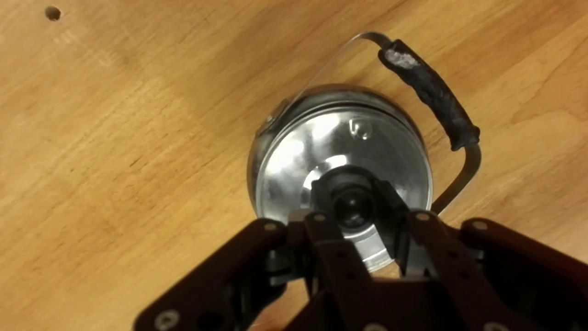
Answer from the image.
Camera distance of the black grip at (429, 92)? Roughly is fine. Write numbers in words.
one hundred eighty-nine millimetres
Range to point (46, 126)? Roughly is fine. Write numbers in words.
two hundred forty-five millimetres
Which object lies further away from the lens, the silvery lid at (390, 156) or point (135, 91)?
point (135, 91)
Estimate the distance that separates the silvery lid at (390, 156) and the black grip at (429, 92). Roughly is fine. Write numbers in words.
forty-six millimetres
Compute the depth of point (145, 184) in camera coordinates. Roughly is fine. Write numbers in words.
two hundred fifty-nine millimetres
Any idea how far point (352, 253) is from point (255, 81)? Roughly is fine. Write numbers in words.
one hundred seventy-five millimetres
Estimate the camera's range to point (352, 253). Roughly is fine. Write numbers in words.
ninety-eight millimetres
How far is point (186, 130) from me, looking through this camera? Roughly is fine. Write numbers in words.
two hundred fifty millimetres
